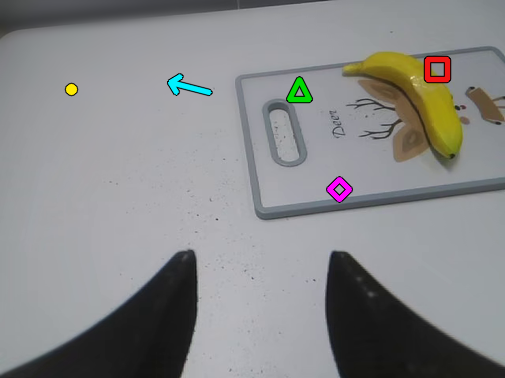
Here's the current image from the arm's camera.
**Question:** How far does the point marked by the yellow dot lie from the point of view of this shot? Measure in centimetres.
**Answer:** Its depth is about 52.9 cm.

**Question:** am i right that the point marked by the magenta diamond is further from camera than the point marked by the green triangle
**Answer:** no

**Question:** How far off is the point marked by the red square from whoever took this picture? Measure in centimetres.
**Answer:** It's roughly 50.9 cm from the lens.

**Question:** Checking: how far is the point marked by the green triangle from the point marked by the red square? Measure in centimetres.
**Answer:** Looks like 18.1 cm.

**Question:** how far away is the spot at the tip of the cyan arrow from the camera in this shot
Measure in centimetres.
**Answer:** Looks like 52.9 cm.

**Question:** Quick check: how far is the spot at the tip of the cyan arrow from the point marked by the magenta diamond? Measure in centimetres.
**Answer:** About 27.8 cm apart.

